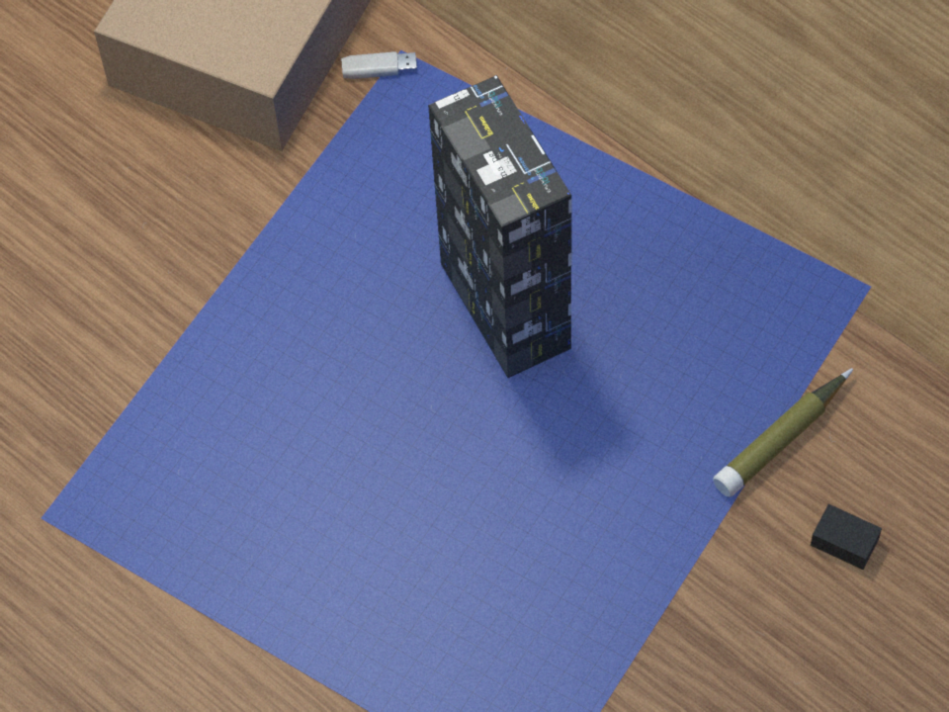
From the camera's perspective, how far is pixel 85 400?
160.9 cm

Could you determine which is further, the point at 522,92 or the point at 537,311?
the point at 522,92

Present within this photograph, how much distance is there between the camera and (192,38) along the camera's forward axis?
1.66 m

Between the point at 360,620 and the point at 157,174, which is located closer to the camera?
the point at 360,620

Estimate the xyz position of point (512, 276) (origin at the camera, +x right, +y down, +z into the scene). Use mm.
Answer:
(22, -45, 1505)

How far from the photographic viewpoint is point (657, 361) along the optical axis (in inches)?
63.40

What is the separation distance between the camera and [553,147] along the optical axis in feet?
5.54

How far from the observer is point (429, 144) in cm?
169.1

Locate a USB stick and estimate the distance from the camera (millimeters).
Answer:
(378, 64), 1710 millimeters

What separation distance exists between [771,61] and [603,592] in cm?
103.5

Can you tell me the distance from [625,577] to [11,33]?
0.56 m

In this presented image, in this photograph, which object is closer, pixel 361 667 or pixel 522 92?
pixel 361 667

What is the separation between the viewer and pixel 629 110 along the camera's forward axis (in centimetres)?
244.5

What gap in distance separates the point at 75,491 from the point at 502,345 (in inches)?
10.59

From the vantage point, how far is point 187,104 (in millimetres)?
1694

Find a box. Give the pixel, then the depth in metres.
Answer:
(502, 224), 1.453 metres

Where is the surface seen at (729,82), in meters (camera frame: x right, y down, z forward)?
(0.236, -0.253, 2.457)

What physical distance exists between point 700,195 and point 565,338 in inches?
32.39

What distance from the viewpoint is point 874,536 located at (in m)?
1.53
